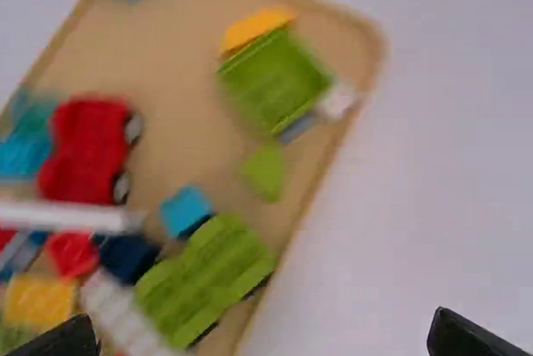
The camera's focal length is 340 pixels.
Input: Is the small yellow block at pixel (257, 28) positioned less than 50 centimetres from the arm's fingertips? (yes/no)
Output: yes
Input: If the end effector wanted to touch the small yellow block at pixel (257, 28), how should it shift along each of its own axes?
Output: left: 0.3 centimetres; up: 8.0 centimetres; forward: 23.0 centimetres
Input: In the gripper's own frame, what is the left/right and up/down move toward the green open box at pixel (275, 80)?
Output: right: 1.1 centimetres; up: 4.4 centimetres
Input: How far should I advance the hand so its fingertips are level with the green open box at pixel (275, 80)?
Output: 20.7 centimetres
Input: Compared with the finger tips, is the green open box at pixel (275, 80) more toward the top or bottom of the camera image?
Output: top
